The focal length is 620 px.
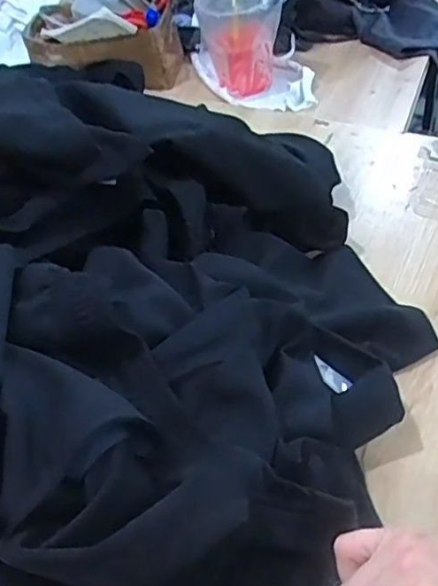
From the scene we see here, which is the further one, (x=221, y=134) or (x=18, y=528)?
(x=221, y=134)

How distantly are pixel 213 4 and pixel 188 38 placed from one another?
0.568 ft

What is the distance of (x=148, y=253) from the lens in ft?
1.66

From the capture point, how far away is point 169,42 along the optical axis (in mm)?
1021

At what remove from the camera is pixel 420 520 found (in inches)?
18.10

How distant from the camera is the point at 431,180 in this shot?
726 mm

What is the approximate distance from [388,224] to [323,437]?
33.0 cm

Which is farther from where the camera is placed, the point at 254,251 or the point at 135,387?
the point at 254,251

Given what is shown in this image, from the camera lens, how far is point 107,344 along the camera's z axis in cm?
39.5

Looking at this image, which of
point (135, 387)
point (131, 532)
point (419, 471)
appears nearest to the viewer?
point (131, 532)

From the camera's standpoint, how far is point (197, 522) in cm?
32.5

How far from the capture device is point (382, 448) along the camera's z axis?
51.1cm

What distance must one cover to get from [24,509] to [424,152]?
626 mm

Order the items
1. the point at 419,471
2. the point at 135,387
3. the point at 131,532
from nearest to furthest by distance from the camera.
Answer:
the point at 131,532
the point at 135,387
the point at 419,471

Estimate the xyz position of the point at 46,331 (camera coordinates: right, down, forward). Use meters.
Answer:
(-0.107, 0.024, 0.390)

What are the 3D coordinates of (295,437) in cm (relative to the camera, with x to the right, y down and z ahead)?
(5.5, 10.4, 43.6)

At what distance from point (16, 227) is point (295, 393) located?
240mm

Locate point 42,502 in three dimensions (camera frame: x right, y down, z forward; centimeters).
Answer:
(-9.3, 11.1, 32.6)

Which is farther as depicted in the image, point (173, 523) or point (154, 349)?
point (154, 349)

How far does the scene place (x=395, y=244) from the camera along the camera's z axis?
0.67 metres

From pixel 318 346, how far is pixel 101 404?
0.24m

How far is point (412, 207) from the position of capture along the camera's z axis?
0.70 m

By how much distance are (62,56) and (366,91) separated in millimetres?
476
